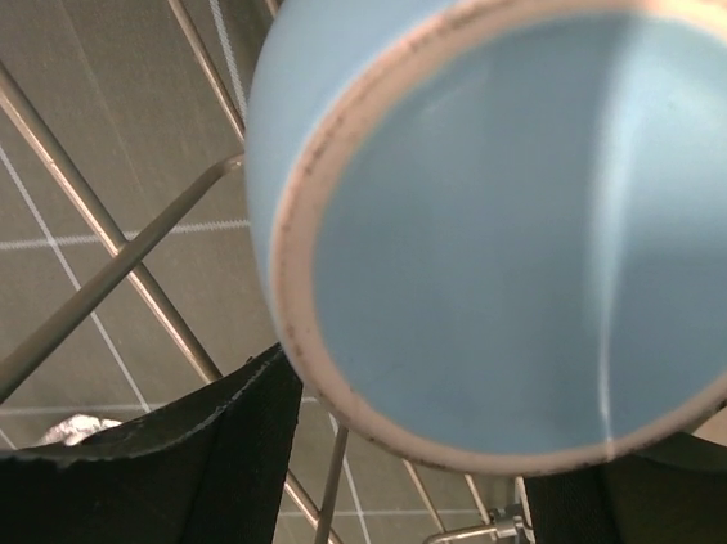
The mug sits 9.9 cm from the gripper's fingertips.
